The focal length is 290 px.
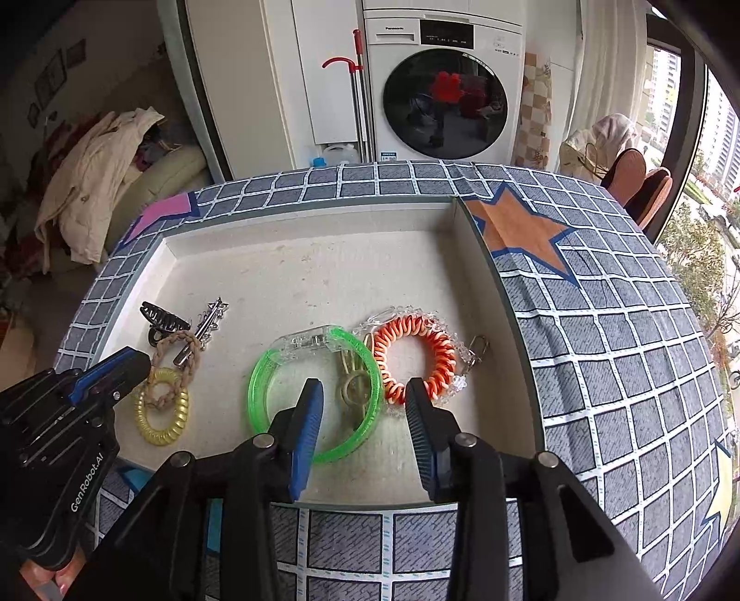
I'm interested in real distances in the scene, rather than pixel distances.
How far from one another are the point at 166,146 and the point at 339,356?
117.4cm

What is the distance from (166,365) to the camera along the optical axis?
0.571ft

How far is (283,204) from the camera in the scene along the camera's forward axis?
29.5 centimetres

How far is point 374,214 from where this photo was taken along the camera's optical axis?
22.8 centimetres

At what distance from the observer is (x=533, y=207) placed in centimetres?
25.7

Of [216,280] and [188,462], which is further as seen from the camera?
[216,280]

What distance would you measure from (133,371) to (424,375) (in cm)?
17.7

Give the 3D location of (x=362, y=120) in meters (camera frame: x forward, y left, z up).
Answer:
(0.840, -0.002, 0.693)

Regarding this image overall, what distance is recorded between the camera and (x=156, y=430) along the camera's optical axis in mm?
143

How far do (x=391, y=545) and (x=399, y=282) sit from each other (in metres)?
0.171

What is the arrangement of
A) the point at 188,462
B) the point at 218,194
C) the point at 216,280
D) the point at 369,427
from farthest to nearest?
the point at 218,194 > the point at 216,280 > the point at 369,427 > the point at 188,462

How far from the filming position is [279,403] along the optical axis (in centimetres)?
15.6

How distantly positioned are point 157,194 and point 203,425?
2.753ft

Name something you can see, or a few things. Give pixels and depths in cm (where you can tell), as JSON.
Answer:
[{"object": "washing machine", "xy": [445, 93], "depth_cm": 80.2}, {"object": "green bangle", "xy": [273, 363]}, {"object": "grey checked tablecloth", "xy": [624, 370]}, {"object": "tray floor", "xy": [323, 277], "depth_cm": 21.4}, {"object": "orange coil bracelet", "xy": [416, 352]}]

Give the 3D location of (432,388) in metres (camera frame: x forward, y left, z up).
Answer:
(0.145, -0.037, -0.038)

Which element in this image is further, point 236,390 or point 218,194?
point 218,194

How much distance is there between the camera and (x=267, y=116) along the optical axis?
0.723m

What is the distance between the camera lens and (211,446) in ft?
0.466
